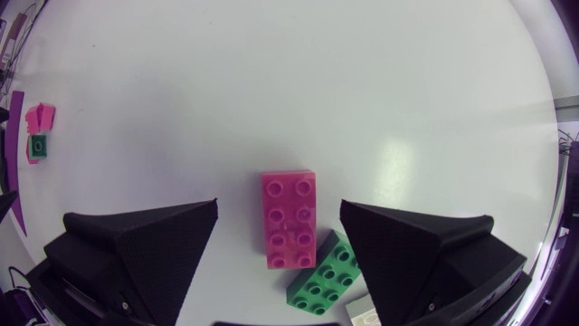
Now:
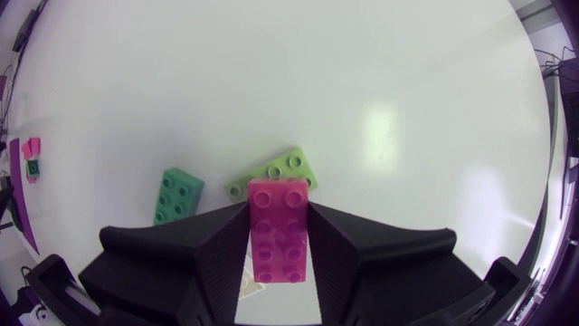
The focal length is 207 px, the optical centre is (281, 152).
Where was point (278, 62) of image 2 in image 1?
[456, 147]
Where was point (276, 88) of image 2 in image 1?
[452, 171]
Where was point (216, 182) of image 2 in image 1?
hidden
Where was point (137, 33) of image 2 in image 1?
[301, 23]
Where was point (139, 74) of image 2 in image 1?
[310, 93]
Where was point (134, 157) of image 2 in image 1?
hidden
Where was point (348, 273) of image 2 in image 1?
on the gripper
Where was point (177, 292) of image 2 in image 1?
on the gripper
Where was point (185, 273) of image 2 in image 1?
on the gripper
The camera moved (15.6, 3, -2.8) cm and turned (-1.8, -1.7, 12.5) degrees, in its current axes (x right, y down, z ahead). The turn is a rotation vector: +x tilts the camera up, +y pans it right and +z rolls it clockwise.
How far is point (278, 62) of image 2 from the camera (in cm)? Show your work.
In image 1: (456, 147)
Lens distortion: too large to triangulate
Depth by eye ≈ 15.6 cm
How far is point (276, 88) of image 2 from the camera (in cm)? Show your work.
In image 1: (452, 171)
Lens distortion: too large to triangulate
Depth by eye ≈ 15.7 cm
